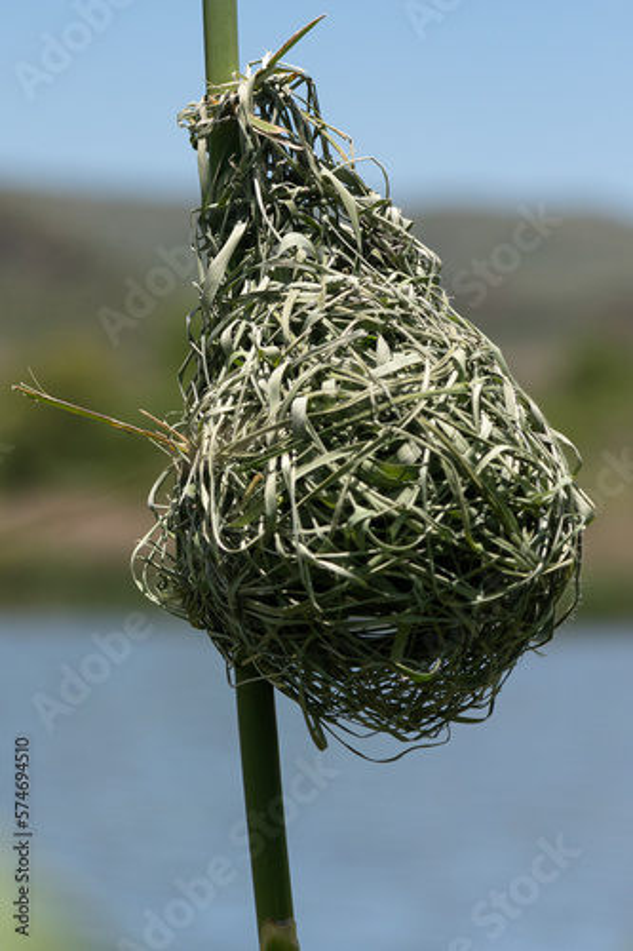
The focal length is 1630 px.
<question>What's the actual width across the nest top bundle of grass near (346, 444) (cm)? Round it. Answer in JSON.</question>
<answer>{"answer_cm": 11}</answer>
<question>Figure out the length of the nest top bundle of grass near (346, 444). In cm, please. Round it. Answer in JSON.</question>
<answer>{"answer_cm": 19}</answer>
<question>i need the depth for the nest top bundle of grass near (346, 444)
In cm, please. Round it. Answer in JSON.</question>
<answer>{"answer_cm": 44}</answer>
